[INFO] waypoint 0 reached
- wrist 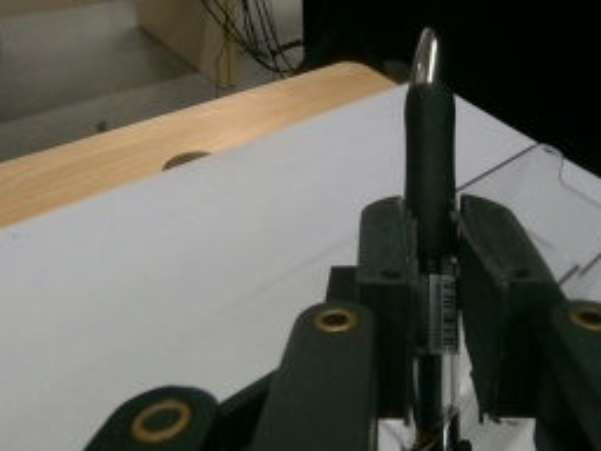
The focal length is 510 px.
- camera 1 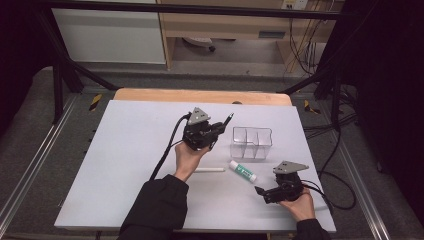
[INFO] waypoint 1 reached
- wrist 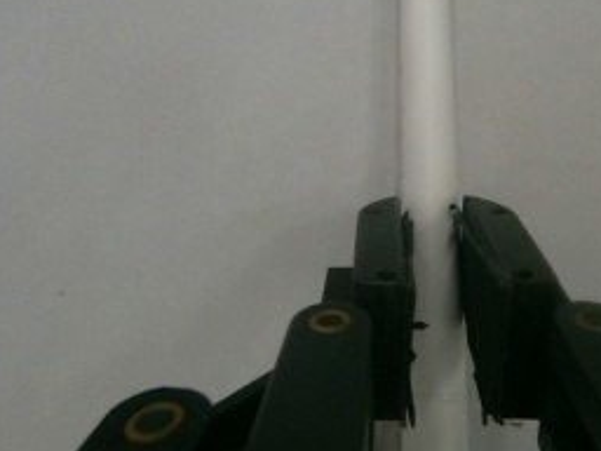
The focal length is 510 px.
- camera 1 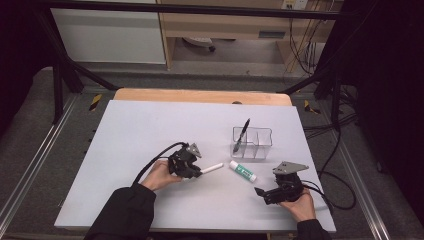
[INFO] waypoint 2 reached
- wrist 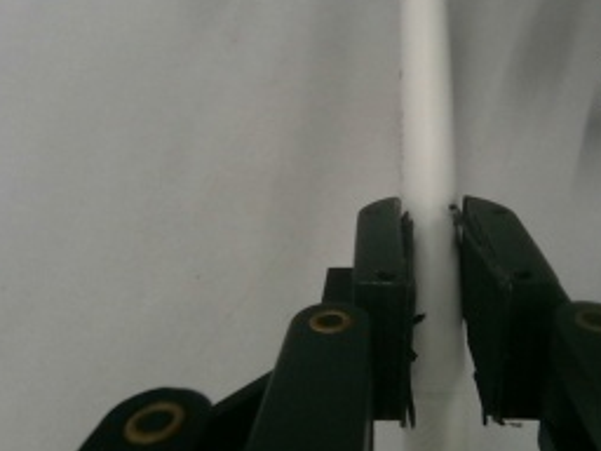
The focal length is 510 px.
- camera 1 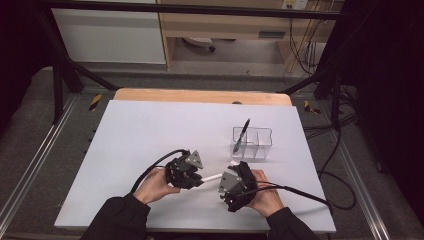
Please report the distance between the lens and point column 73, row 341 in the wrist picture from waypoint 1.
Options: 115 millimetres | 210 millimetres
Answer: 115 millimetres
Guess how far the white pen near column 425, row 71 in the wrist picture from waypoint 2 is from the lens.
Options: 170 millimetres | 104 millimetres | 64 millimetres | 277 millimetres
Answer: 104 millimetres
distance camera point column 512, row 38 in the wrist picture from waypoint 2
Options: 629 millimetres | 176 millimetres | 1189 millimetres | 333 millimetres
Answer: 176 millimetres
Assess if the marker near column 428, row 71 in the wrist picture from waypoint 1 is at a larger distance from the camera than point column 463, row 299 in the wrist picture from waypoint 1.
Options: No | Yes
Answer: Yes
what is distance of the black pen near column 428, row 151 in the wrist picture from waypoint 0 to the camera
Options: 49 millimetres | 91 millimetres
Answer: 91 millimetres
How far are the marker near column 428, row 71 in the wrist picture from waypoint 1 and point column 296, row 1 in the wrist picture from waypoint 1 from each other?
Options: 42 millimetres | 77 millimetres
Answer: 42 millimetres
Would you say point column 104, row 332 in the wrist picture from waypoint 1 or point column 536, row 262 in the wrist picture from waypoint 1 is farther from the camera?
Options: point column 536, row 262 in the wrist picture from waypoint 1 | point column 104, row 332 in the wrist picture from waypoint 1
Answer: point column 104, row 332 in the wrist picture from waypoint 1
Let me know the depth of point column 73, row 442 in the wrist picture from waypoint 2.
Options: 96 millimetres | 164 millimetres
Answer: 164 millimetres
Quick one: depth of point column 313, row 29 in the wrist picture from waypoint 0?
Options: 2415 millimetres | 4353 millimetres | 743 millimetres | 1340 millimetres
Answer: 1340 millimetres
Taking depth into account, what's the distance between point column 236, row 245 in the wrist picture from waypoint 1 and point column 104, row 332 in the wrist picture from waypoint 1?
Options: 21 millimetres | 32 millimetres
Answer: 32 millimetres
